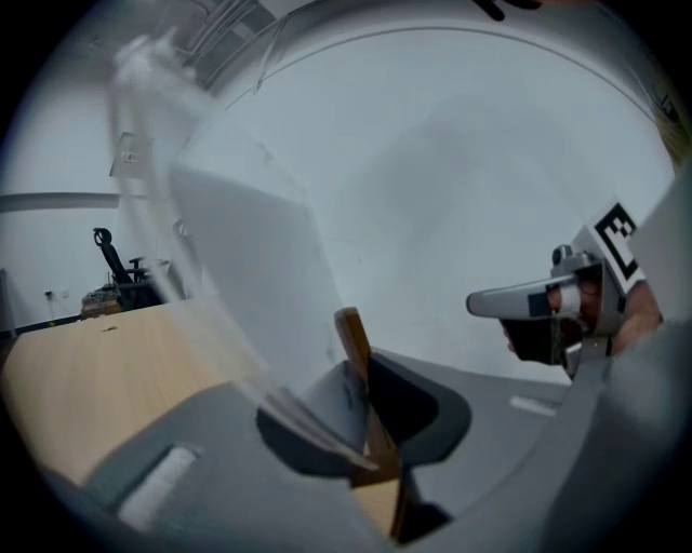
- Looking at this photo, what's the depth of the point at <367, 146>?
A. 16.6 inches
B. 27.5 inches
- A.
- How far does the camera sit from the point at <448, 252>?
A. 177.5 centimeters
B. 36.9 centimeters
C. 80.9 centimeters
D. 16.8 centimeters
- B.
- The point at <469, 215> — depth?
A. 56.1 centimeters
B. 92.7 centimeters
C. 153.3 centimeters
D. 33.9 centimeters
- D.
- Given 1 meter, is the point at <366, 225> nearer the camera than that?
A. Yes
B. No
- A.
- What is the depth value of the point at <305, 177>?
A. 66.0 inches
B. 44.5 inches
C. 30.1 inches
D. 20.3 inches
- D.
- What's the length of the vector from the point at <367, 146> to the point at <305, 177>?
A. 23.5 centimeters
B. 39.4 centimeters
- A.
